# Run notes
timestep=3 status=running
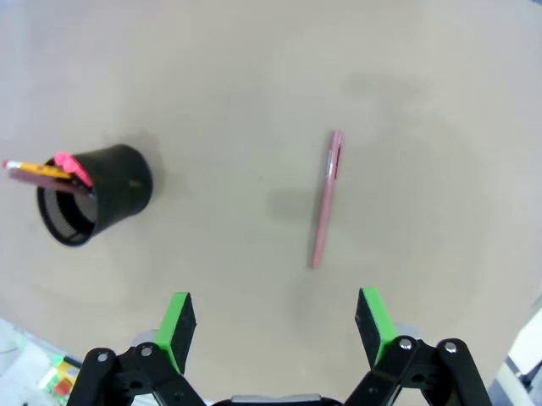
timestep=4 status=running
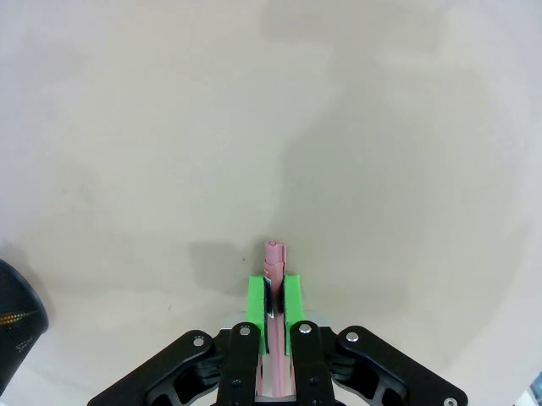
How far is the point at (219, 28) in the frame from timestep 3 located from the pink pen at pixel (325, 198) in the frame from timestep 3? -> 20.1 centimetres
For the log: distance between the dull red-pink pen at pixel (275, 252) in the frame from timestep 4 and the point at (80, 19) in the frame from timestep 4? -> 15.3 centimetres
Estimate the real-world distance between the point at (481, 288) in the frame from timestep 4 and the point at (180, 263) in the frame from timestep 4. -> 18.7 centimetres
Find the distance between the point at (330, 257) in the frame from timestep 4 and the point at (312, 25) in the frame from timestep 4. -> 11.1 centimetres
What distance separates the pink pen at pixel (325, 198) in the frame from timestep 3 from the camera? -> 29.5 centimetres
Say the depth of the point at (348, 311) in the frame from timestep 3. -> 32.9 centimetres
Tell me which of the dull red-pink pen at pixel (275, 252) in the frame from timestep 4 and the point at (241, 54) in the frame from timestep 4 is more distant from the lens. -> the dull red-pink pen at pixel (275, 252) in the frame from timestep 4
